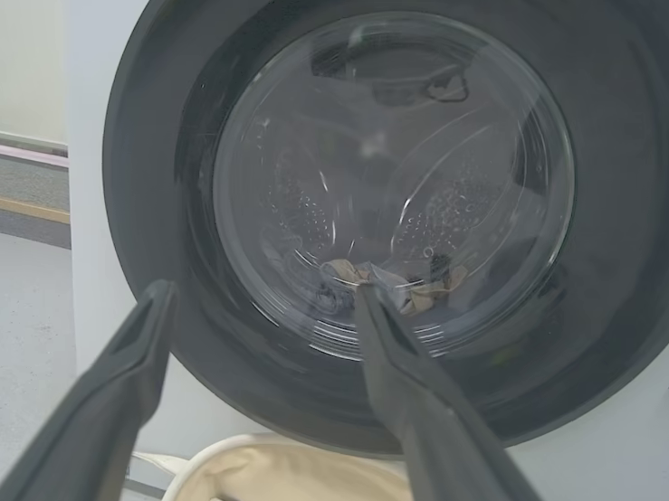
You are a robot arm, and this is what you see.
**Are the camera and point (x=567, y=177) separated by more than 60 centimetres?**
nope

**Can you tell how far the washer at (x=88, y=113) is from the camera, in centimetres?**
37.8 centimetres

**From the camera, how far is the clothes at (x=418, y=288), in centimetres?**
46.0 centimetres

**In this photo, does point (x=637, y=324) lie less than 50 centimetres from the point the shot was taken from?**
yep

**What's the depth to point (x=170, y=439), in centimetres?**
53.0 centimetres

